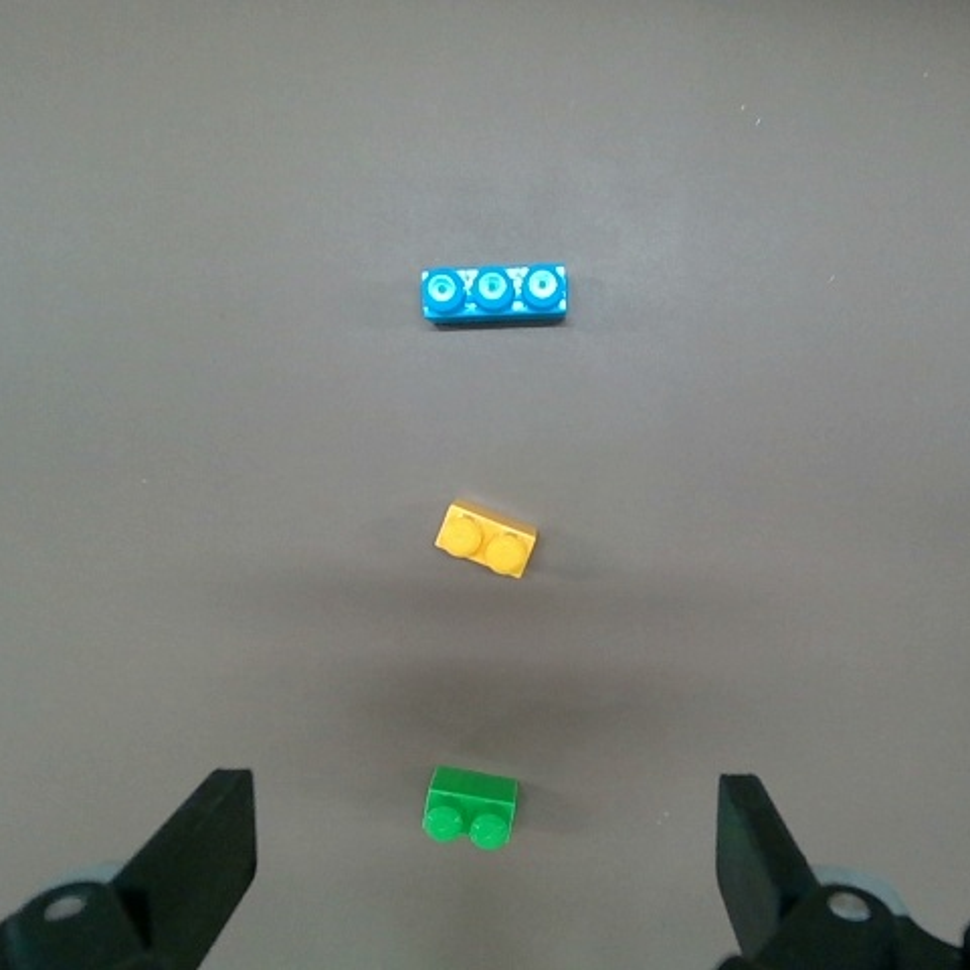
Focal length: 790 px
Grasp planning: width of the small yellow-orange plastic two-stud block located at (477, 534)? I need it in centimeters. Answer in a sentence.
A grasp on the small yellow-orange plastic two-stud block located at (477, 534) requires a jaw opening of about 3.7 cm.

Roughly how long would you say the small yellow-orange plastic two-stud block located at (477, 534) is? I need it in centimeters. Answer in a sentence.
A ruler laid along the small yellow-orange plastic two-stud block located at (477, 534) would read about 6.2 cm.

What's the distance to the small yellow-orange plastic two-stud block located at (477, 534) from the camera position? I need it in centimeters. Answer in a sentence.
Relative to the camera, the small yellow-orange plastic two-stud block located at (477, 534) sits at a depth of 52.0 cm.

